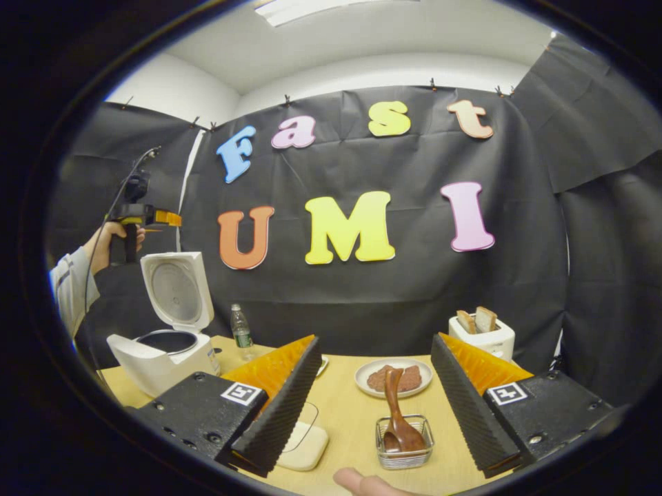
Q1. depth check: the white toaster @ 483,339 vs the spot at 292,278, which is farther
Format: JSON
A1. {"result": "spot at 292,278"}

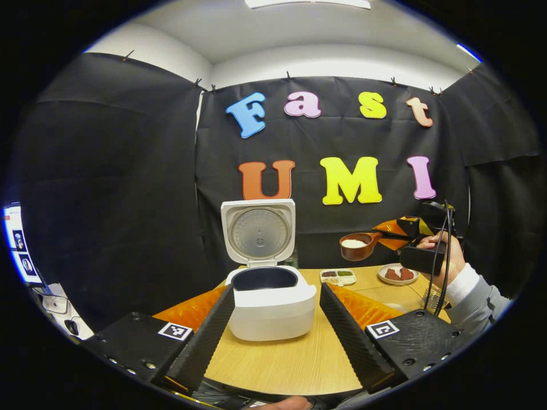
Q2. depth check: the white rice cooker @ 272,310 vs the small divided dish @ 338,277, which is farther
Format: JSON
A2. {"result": "small divided dish"}

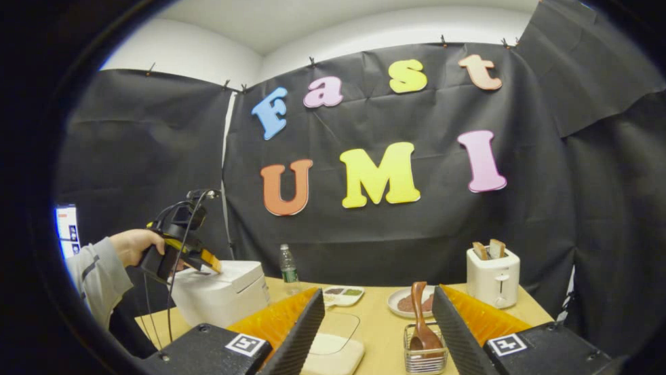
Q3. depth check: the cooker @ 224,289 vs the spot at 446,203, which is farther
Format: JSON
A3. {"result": "spot at 446,203"}

